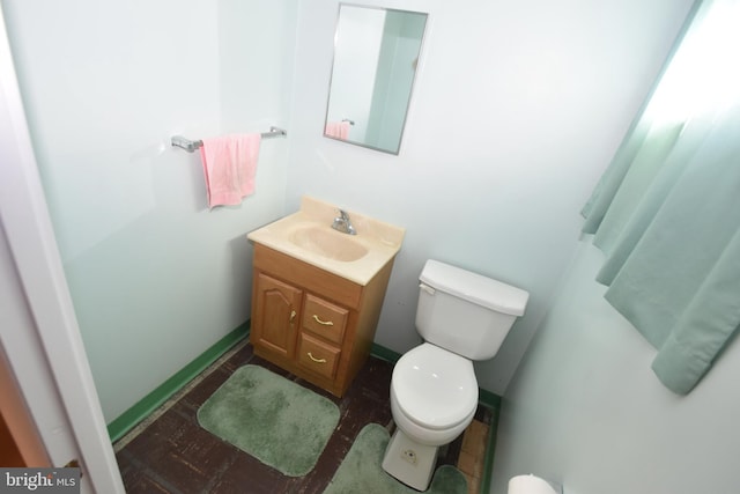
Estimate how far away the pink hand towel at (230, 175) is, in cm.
146.0
